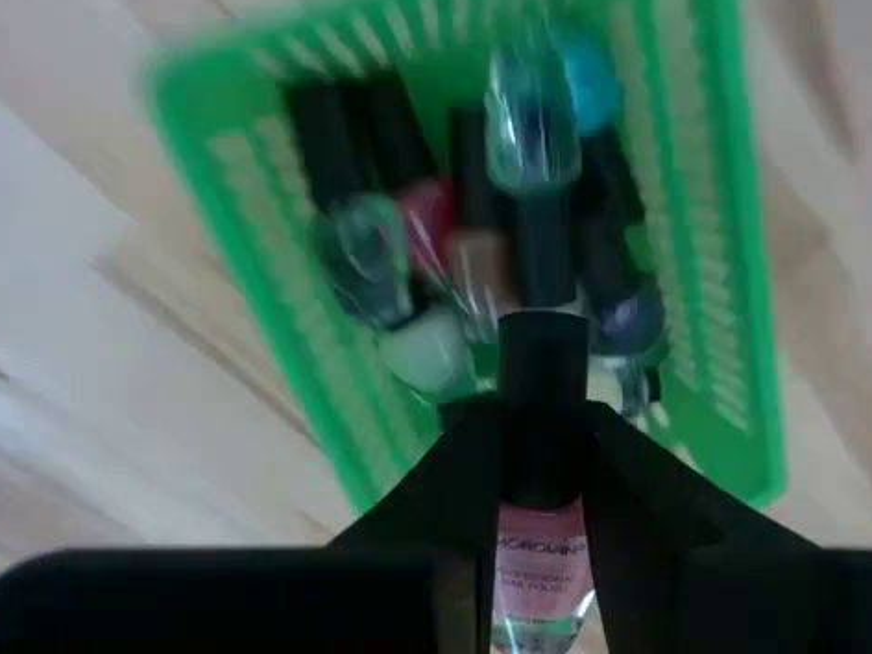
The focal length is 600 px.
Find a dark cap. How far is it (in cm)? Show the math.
Location: (316, 100)
Opposite edges: (311, 84), (343, 199)
Apparent size = √((343 − 311)² + (199 − 84)²) = 119 px
Physical size ≈ 2.5 cm
Depth = focal length × physical size / apparent size = 600 × 2.5 / 119 = 12.6 cm
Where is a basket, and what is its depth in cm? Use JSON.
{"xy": [730, 438], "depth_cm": 18.2}
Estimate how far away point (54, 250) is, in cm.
18.2
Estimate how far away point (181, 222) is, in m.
0.182
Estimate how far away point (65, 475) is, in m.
0.212
